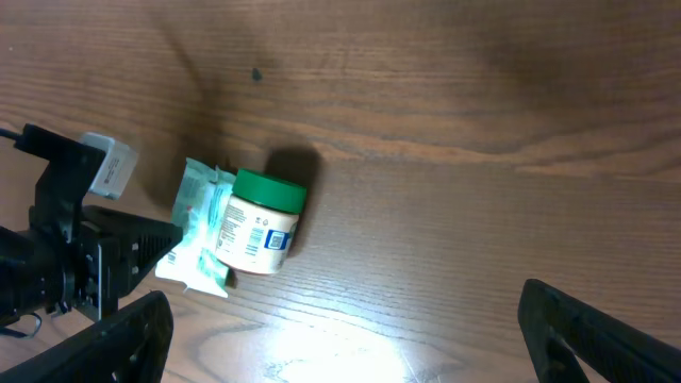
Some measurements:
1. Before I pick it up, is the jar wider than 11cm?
No.
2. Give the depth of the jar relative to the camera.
29.5cm.
